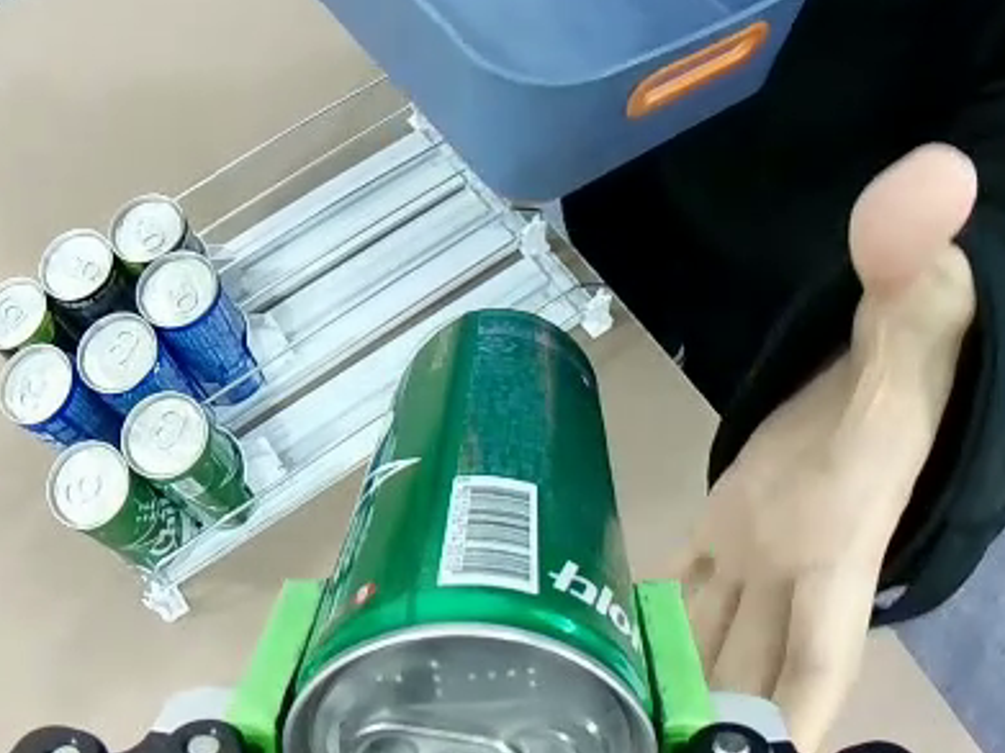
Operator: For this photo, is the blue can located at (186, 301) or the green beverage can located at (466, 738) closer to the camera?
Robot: the green beverage can
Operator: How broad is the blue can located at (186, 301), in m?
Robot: 0.050 metres
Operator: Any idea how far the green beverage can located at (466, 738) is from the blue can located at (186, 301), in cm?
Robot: 46.8 centimetres
